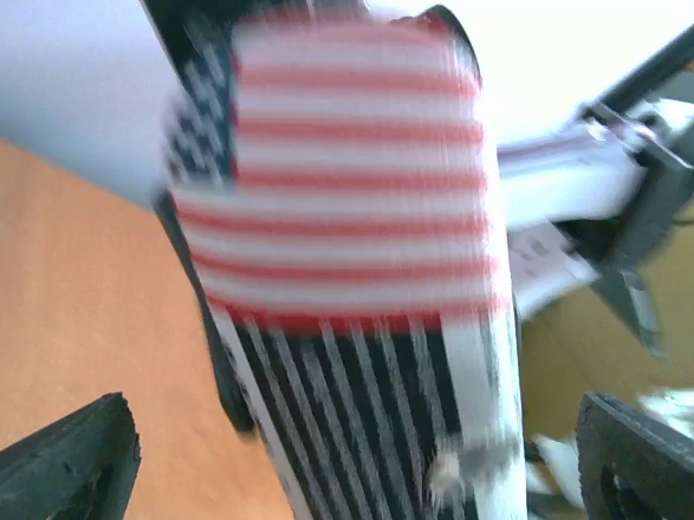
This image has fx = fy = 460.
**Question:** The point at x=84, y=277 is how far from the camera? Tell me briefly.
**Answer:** Approximately 42.5 centimeters.

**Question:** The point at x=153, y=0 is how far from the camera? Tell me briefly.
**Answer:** Approximately 11.9 centimeters.

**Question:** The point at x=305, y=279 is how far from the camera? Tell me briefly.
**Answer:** Approximately 7.4 centimeters.

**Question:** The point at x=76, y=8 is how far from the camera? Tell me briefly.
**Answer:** Approximately 44.3 centimeters.

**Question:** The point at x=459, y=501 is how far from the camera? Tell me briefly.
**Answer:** Approximately 8.9 centimeters.

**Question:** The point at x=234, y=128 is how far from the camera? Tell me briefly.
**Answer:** Approximately 6.9 centimeters.

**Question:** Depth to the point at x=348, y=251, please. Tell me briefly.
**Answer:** Somewhere near 7.3 centimeters.

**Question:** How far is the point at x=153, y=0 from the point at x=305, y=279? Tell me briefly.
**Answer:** Best guess: 9.5 centimeters.

